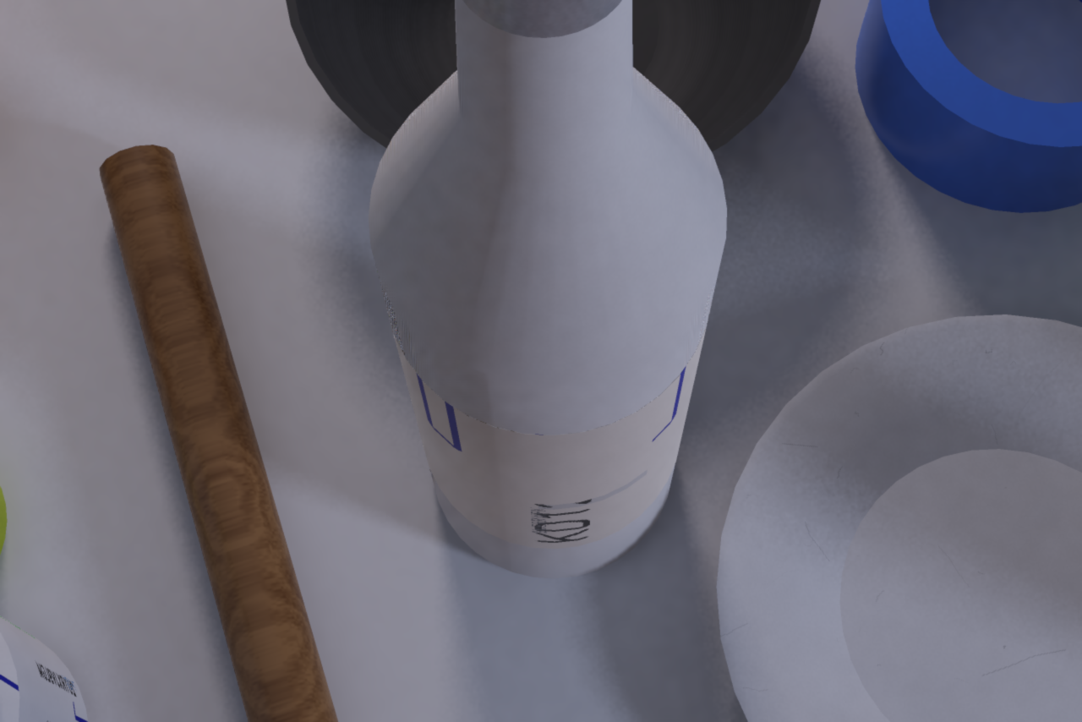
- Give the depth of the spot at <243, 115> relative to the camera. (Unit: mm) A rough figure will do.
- That's 578 mm.
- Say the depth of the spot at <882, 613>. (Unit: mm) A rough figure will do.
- About 514 mm from the camera.
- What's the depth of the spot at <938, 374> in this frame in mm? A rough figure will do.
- About 528 mm.
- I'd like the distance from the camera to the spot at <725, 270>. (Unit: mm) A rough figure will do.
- Estimated at 557 mm.
